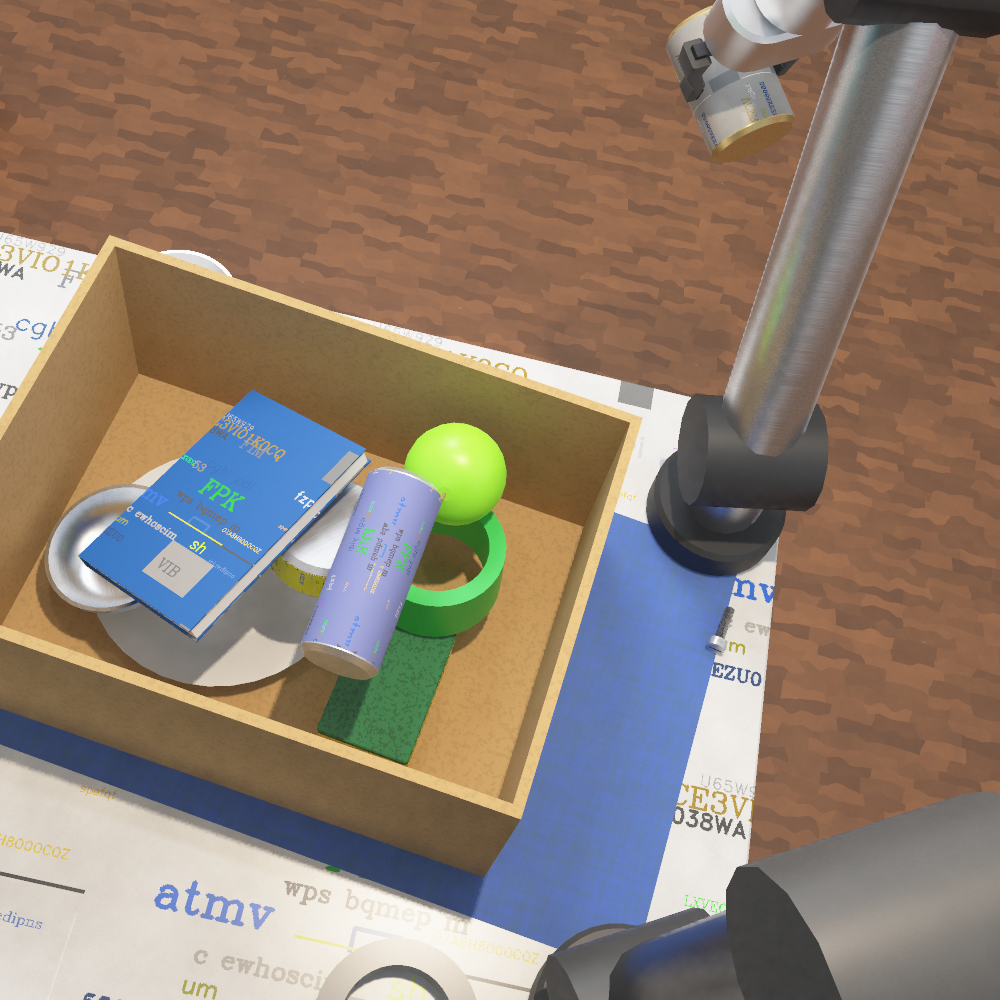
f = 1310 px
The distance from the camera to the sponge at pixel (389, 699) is 940 millimeters.
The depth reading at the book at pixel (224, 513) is 890 millimeters.
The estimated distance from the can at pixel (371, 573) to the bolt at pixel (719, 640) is 324 millimeters.
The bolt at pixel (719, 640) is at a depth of 1027 millimeters.
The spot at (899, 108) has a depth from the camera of 766 millimeters.
